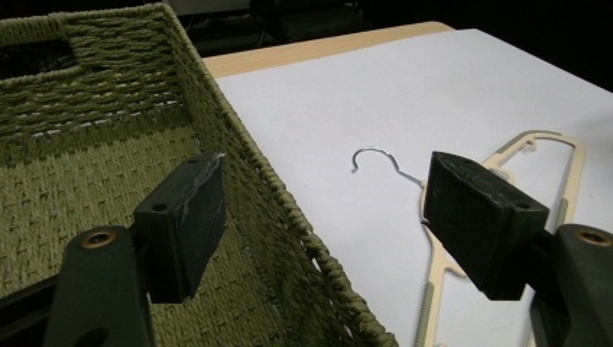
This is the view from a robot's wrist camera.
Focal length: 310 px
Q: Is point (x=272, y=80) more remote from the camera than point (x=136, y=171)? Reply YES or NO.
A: YES
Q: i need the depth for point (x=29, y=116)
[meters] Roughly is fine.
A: 0.30
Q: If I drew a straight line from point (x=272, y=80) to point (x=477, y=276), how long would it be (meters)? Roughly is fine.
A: 0.41
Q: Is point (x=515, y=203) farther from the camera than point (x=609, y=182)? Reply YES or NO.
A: NO
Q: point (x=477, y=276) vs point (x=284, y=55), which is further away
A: point (x=284, y=55)
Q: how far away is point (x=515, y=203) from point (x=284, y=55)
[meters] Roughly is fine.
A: 0.52
